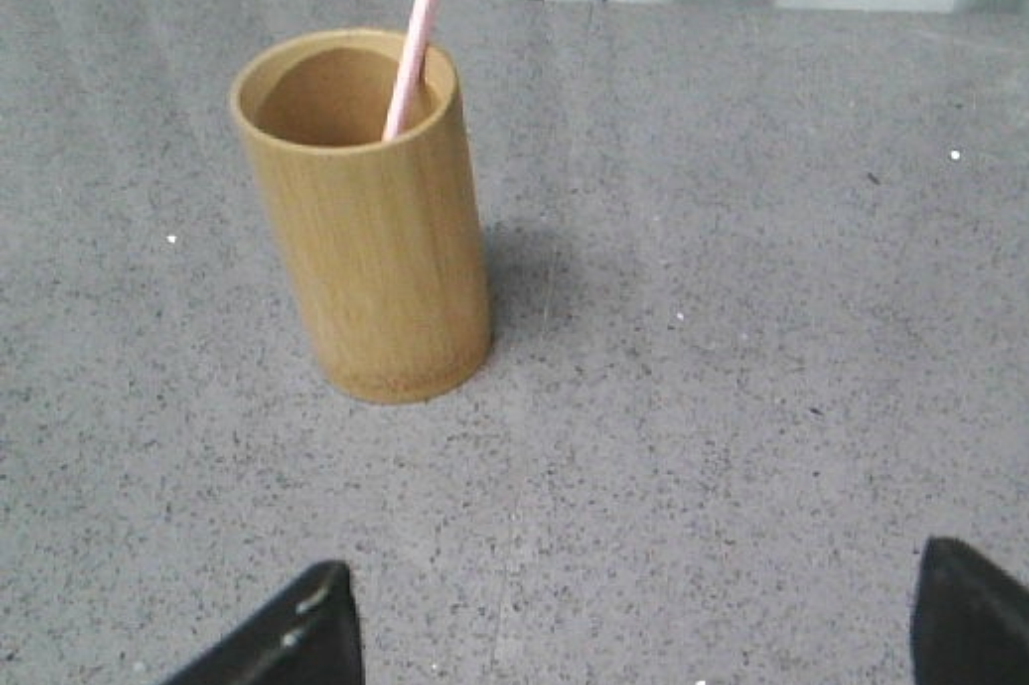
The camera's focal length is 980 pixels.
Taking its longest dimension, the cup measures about 147 millimeters.
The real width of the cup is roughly 74 millimeters.
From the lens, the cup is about 337 millimeters away.
